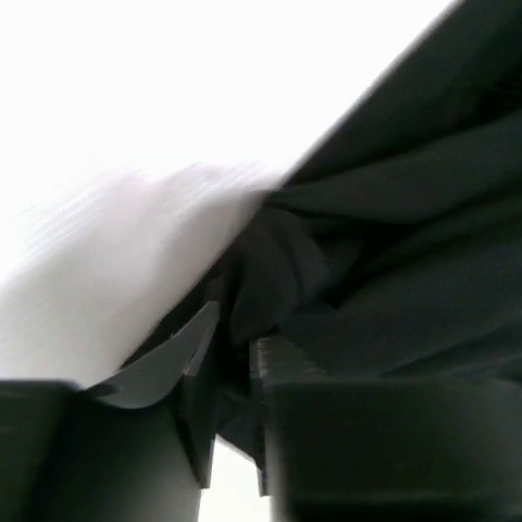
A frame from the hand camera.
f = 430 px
To bring the tool in line with the black cloth at (435, 245), nudge it right.
Moving straight along its axis, the tool tip reaches the level of the black cloth at (435, 245) after 52 millimetres.
